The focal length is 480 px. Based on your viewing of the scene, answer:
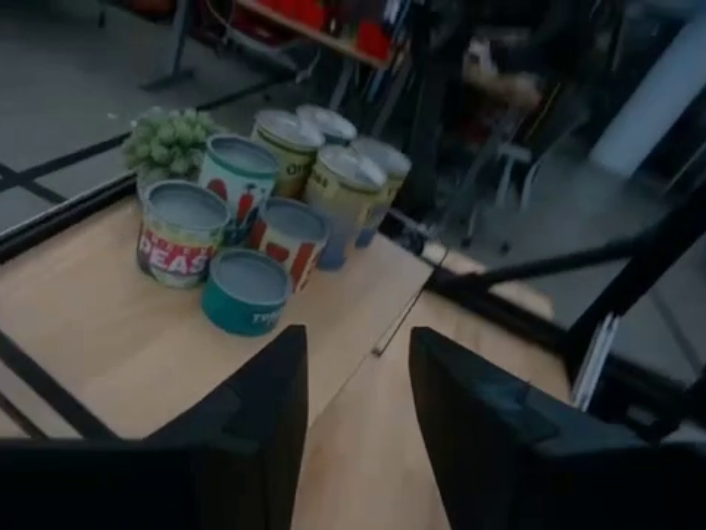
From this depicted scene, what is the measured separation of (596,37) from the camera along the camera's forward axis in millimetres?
398

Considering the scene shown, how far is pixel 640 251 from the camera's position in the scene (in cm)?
71.1

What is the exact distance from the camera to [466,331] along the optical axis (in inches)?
29.74

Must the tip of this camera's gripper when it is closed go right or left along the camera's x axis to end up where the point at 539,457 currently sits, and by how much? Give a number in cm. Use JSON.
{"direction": "right", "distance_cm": 1.9}

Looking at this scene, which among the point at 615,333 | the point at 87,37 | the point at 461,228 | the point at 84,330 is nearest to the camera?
the point at 84,330

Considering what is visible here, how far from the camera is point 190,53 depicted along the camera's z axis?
13.228ft

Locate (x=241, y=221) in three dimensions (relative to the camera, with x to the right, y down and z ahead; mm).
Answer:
(-93, -36, 393)

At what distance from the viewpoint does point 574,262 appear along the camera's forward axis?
28.94 inches

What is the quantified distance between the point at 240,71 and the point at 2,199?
111.44 inches

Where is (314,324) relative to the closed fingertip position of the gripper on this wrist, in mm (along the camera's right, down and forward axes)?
(-35, 28, 279)

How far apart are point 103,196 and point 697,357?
3.25 m

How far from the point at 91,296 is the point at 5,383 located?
83 mm

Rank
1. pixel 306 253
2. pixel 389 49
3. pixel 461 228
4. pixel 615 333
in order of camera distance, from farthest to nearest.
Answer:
pixel 461 228 → pixel 389 49 → pixel 615 333 → pixel 306 253

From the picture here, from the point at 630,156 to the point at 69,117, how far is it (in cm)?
469.9

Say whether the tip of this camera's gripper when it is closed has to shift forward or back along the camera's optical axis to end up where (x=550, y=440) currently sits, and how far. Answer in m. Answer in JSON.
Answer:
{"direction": "back", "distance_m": 0.050}

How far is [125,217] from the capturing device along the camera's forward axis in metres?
0.63

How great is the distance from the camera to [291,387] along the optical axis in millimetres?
75

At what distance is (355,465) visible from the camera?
0.48 m

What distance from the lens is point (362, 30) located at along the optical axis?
275.5cm

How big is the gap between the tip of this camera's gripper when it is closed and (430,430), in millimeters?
24

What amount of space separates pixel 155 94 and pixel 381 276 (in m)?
3.18

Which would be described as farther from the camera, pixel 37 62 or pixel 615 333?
pixel 37 62

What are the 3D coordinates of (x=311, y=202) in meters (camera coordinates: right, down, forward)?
(-0.038, -0.055, 0.422)

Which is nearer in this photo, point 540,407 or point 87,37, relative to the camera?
point 540,407

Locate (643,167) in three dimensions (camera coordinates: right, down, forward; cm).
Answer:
(279.8, -94.5, 477.0)

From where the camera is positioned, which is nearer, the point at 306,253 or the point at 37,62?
the point at 306,253

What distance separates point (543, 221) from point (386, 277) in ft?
10.91
